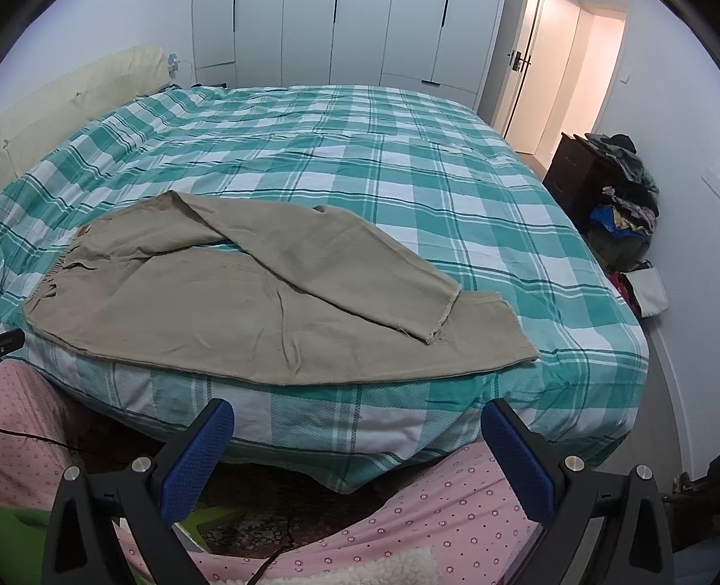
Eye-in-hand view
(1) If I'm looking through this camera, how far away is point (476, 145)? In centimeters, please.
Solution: 90.4 cm.
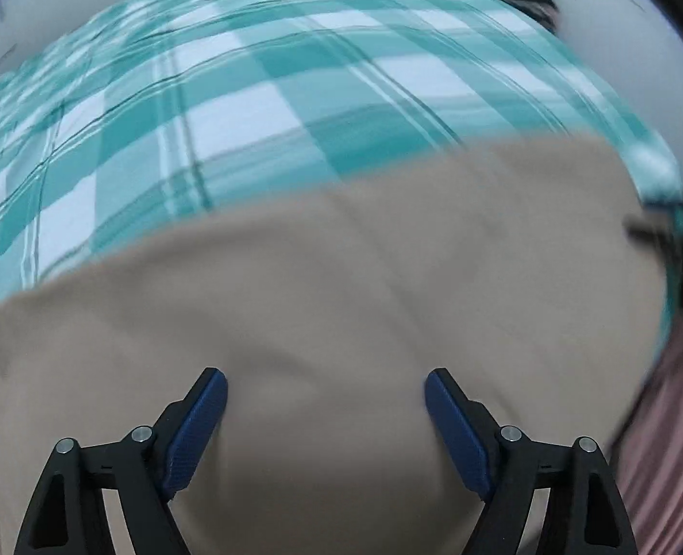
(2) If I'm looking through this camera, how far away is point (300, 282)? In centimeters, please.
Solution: 13.6 cm.
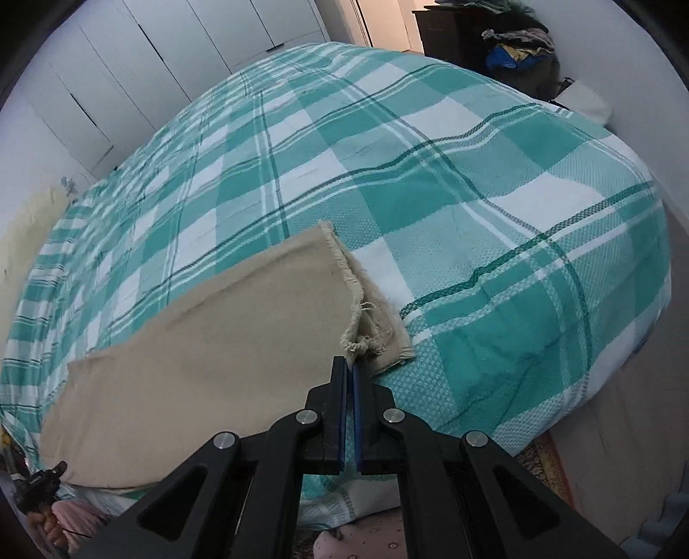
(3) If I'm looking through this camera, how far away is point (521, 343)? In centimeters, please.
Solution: 11.1 cm.
